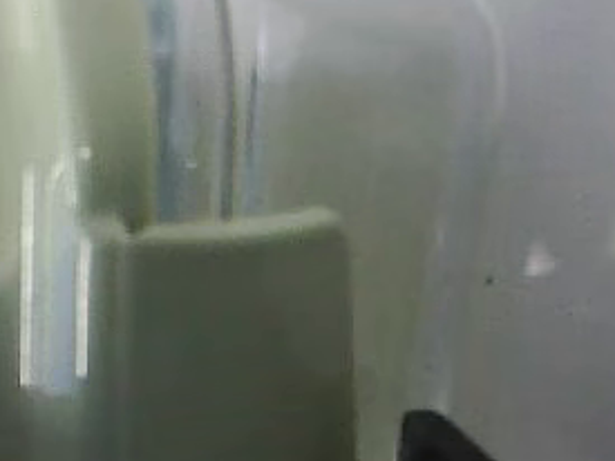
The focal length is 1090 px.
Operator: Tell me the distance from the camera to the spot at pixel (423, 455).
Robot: approx. 107 mm
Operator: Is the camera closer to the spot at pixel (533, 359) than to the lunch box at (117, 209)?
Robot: no
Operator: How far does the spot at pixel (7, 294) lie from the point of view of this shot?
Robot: approx. 85 mm
